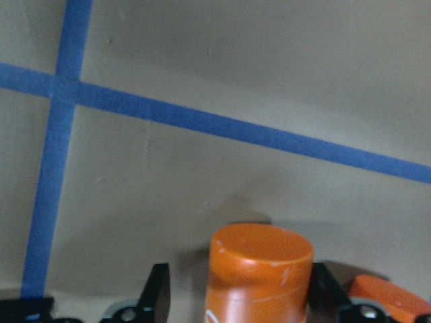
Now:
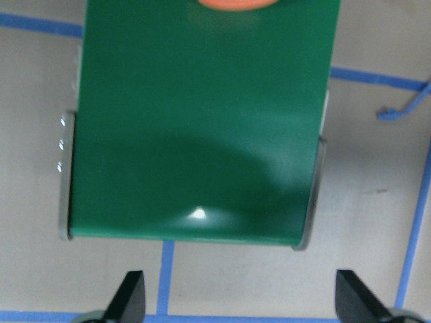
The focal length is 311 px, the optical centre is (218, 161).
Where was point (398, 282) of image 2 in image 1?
out of view
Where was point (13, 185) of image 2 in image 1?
out of view
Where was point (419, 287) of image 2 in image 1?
out of view
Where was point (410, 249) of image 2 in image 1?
out of view
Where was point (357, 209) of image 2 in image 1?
out of view
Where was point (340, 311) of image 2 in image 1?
on the gripper
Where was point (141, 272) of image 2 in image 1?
on the gripper
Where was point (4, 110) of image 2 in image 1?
out of view
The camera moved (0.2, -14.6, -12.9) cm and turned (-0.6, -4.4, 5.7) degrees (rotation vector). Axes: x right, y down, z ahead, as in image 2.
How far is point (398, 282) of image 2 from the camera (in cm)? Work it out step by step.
Same point in image 1: out of view, so can't triangulate
Depth ≈ 31.3 cm
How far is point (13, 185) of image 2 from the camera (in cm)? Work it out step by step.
Same point in image 1: out of view, so can't triangulate
Depth ≈ 23.9 cm
